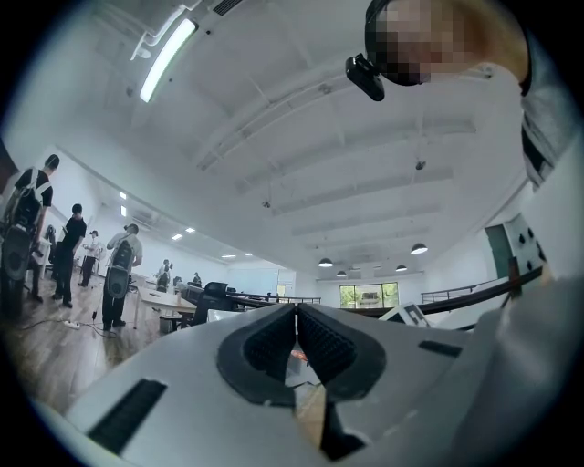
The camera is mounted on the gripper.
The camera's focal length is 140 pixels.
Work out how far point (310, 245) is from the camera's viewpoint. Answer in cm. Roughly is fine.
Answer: It's 605 cm away.
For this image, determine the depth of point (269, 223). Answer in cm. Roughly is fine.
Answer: Roughly 453 cm.
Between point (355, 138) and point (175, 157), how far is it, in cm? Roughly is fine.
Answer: About 356 cm apart.
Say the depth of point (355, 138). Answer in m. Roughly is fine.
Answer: Depth: 2.08 m.
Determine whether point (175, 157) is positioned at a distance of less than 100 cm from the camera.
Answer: No.
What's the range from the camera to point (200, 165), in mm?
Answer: Estimated at 2537 mm.
